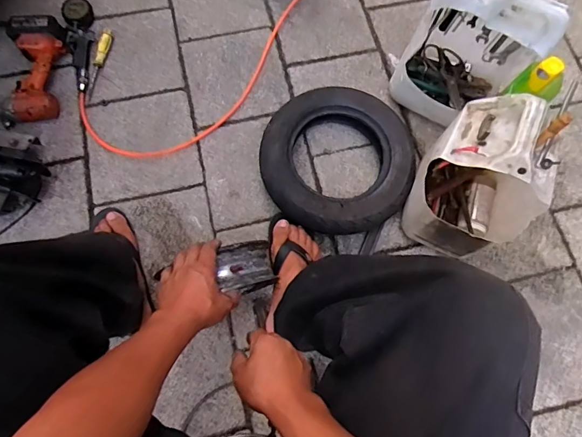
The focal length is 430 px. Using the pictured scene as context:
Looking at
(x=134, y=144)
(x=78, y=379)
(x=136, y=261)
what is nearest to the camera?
(x=78, y=379)

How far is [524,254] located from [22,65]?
122.6 centimetres

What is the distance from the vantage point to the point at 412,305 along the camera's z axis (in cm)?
51.3

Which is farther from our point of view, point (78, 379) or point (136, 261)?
point (136, 261)

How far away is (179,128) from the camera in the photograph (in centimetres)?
95.9

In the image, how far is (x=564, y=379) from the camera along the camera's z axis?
2.996 feet

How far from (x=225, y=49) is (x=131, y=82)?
238mm

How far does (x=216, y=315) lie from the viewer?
0.60 meters

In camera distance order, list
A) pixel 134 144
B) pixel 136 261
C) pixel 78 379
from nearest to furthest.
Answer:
1. pixel 78 379
2. pixel 136 261
3. pixel 134 144

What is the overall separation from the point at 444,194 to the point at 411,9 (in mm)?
503

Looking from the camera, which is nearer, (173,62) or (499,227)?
(499,227)

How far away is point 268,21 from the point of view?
1044mm

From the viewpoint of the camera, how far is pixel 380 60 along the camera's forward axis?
1.05 m

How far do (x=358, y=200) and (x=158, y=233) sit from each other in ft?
1.41

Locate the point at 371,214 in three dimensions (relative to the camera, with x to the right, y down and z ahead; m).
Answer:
(0.161, -0.011, 0.869)

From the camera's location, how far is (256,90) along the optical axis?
99.6cm

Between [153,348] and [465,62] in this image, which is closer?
[153,348]

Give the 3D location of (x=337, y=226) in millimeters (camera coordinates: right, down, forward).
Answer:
(93, 13, 865)

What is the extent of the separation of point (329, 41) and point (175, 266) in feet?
2.33

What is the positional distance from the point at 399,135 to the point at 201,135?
17.39 inches

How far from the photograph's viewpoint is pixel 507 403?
43.5 centimetres

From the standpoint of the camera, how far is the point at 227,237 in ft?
3.04

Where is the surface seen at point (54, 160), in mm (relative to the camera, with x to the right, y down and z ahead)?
(-526, -129, 917)
